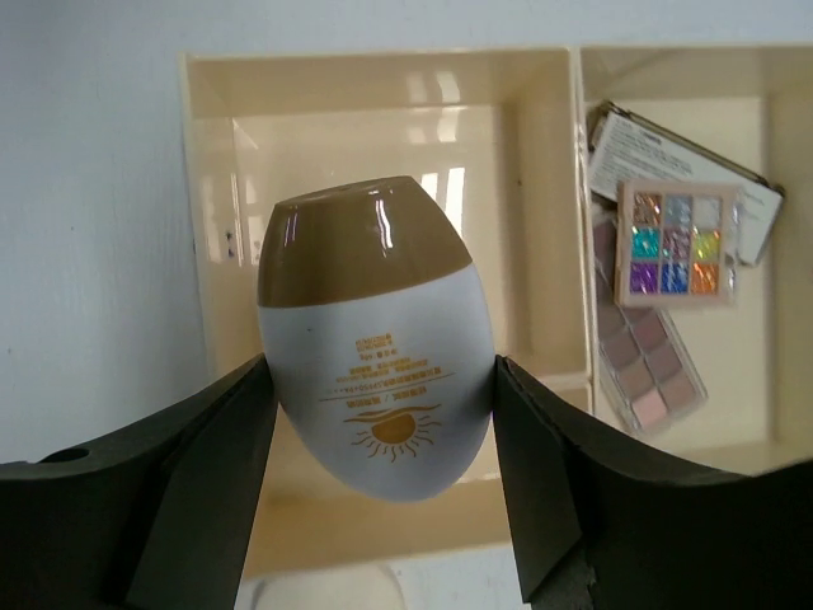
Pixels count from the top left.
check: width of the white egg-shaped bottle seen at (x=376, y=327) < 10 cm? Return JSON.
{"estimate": true}
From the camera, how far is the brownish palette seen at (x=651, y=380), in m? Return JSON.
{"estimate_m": 0.298}
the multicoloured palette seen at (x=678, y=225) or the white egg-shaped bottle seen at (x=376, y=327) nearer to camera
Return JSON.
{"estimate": "white egg-shaped bottle"}
